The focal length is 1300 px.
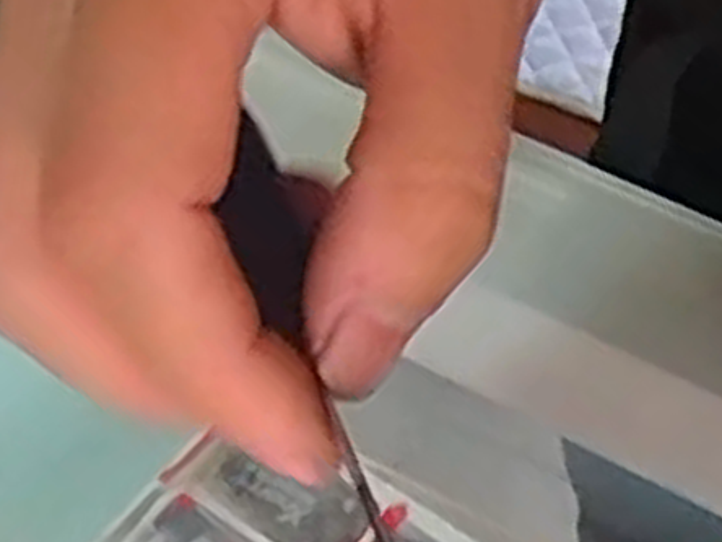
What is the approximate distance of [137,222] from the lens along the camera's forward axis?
137 mm

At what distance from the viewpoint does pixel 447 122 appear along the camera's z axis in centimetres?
15.6

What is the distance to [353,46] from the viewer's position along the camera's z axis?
0.165 meters

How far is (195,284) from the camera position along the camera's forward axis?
141 millimetres

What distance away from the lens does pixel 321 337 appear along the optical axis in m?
0.157

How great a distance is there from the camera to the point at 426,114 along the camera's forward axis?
0.156m
